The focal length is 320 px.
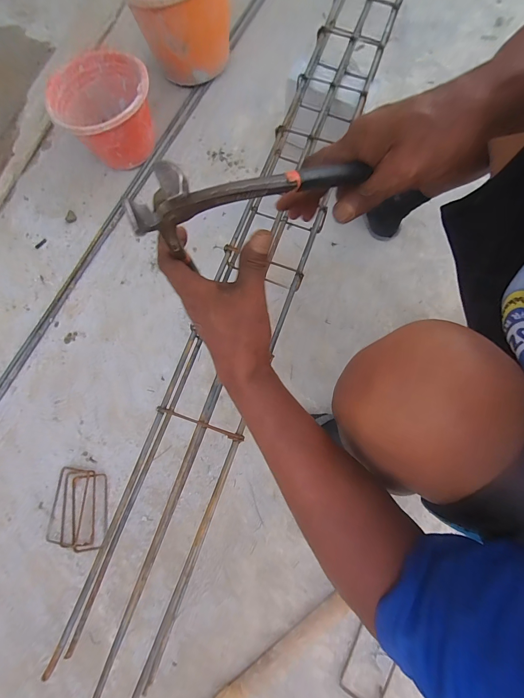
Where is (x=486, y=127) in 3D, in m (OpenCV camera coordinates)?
(0.165, -0.163, 0.232)

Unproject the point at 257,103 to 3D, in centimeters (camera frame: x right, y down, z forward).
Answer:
(-1.3, -78.4, 100.9)

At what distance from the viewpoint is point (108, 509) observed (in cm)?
69.2

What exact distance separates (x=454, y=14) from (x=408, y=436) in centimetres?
152.1

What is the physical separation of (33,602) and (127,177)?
1.052 meters

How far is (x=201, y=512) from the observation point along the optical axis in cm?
69.1

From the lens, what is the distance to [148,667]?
438 millimetres

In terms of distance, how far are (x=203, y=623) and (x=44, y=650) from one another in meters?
0.321

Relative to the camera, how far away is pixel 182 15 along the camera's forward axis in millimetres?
848

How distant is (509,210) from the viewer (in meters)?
0.423

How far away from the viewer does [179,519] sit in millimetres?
690

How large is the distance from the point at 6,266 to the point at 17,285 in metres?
0.071

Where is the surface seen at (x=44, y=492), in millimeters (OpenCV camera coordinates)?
(-487, 322, 707)

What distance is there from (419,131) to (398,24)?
4.122ft

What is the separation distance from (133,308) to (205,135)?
22.58 inches

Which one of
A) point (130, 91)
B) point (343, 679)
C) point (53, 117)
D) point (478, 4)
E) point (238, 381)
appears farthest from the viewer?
point (478, 4)

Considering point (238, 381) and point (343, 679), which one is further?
point (343, 679)

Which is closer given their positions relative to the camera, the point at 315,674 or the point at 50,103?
the point at 315,674

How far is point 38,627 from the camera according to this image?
65.3 cm

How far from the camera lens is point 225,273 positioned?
0.625 meters

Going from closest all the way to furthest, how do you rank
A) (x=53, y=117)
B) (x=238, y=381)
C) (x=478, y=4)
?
(x=238, y=381) → (x=53, y=117) → (x=478, y=4)

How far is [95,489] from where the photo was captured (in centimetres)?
69.8

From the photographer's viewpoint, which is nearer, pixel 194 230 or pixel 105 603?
pixel 105 603
